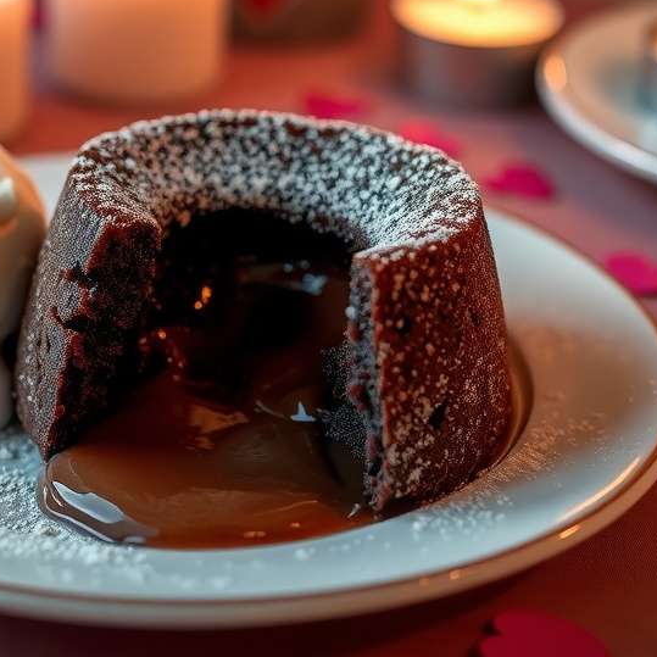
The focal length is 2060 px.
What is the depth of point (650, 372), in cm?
38.0
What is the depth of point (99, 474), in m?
0.360
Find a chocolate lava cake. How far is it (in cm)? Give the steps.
Position in the image: (319, 189)
Edges: (50, 234), (502, 327)
Size in pixels = √((502 − 50)² + (327 − 234)²) = 461 px
True size ≈ 8.3 cm
Distance = focal length × true size ÷ size in pixels = 2060 × 8.3 ÷ 461 = 37.1 cm
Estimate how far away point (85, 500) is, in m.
0.355
